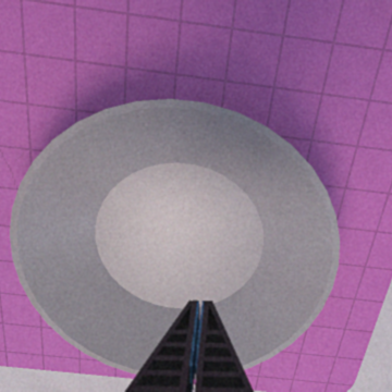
### If I'm looking through this camera, how far away is the plate at (173, 231)? Roughly is fine.
From the lens, the plate at (173, 231) is about 20 cm away.

### Estimate the distance from the camera to the spot at pixel (355, 11). Roughly is fine.
The range from the camera to the spot at pixel (355, 11) is 16 cm.

### Could you estimate how far the spot at pixel (84, 47) is from the camera? Roughly is fine.
The camera sees the spot at pixel (84, 47) at a depth of 18 cm.

